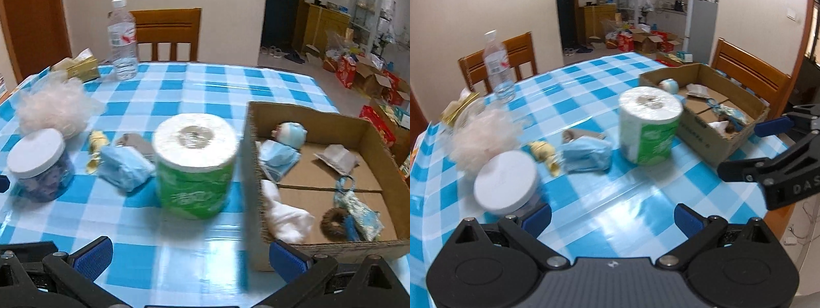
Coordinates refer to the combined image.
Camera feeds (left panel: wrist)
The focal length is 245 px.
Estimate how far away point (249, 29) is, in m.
1.752
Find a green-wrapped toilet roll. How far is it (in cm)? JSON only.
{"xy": [195, 168], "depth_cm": 24.1}
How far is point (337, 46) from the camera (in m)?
2.714
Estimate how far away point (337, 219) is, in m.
0.289
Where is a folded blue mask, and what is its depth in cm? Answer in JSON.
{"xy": [125, 166], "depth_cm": 32.4}
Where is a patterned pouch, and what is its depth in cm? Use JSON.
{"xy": [360, 211], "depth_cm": 27.4}
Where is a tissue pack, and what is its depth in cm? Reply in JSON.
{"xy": [82, 65], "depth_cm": 54.9}
